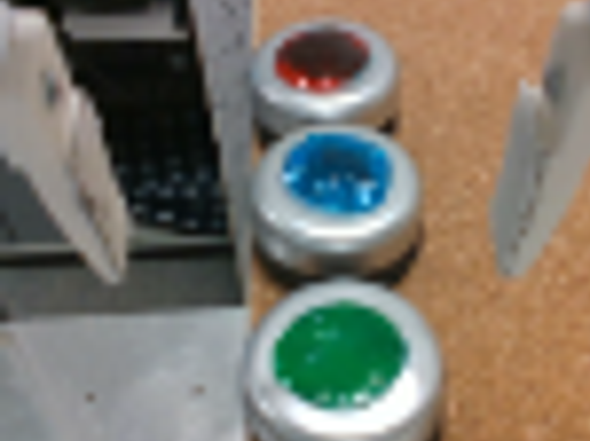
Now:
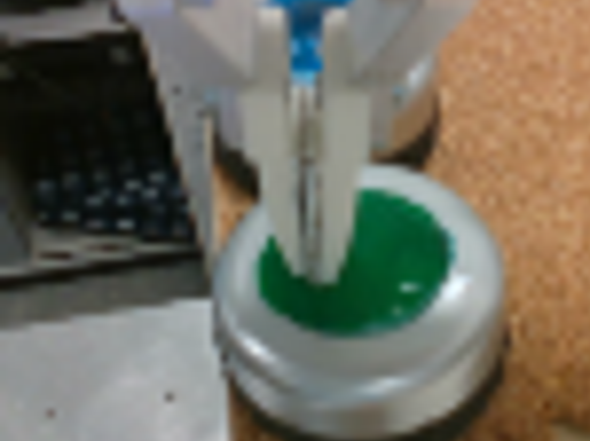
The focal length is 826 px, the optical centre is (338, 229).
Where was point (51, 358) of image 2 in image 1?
[96, 349]
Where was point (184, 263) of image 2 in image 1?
[217, 256]
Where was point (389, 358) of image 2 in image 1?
[355, 429]
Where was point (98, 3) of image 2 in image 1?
[161, 11]
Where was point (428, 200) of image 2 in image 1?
[393, 315]
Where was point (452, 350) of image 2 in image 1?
[398, 426]
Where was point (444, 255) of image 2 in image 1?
[398, 358]
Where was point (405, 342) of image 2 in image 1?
[367, 419]
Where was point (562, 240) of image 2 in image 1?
[499, 343]
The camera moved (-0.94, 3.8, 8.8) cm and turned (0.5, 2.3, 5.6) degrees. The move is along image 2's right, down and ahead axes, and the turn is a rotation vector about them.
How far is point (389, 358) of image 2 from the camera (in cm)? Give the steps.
In image 1: (355, 429)
Lens distortion: small
Corrected for the turn = (355, 429) rotated by (-0.5, -2.3, -5.6) degrees = (342, 436)
Shift in y = 436 - 358 = 78 px
Pixels from centre = 436 - 229 = 207 px
Depth = (focal length * move down - pixels from centre * move ahead) / shift = (826 * 3.8 - 207 * 8.8) / 78 = (3138.8 - 1821.6) / 78 = 1317.2 / 78 = 16.9 cm
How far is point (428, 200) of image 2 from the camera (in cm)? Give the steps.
In image 1: (393, 315)
Lens distortion: small
Corrected for the turn = (393, 315) rotated by (-0.5, -2.3, -5.6) degrees = (368, 318)
Shift in y = 318 - 200 = 118 px
Pixels from centre = 318 - 229 = 89 px
Depth = (focal length * move down - pixels from centre * move ahead) / shift = (826 * 3.8 - 89 * 8.8) / 118 = (3138.8 - 783.2) / 118 = 2355.6 / 118 = 20.0 cm
